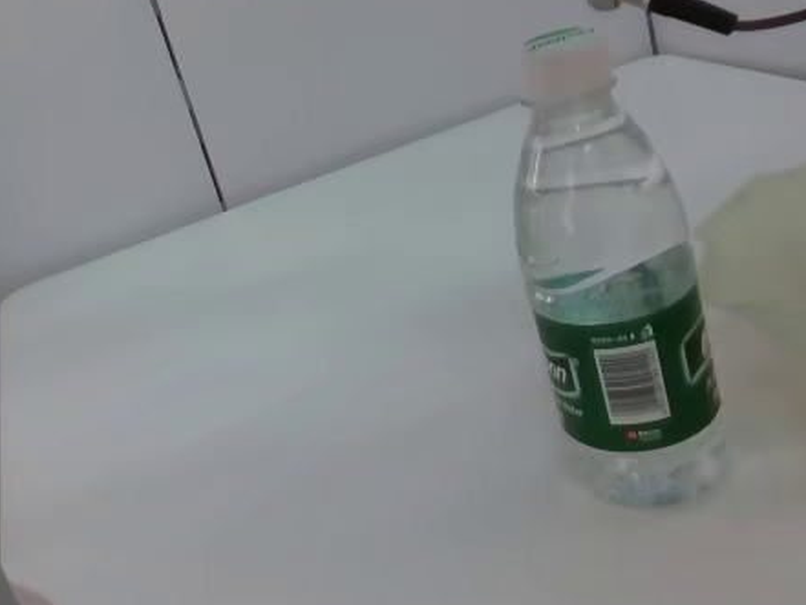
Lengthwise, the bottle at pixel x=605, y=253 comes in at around 18.1 centimeters.
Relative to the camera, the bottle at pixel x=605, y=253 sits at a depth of 38.6 centimeters.
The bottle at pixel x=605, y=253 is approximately 5.8 centimeters in width.
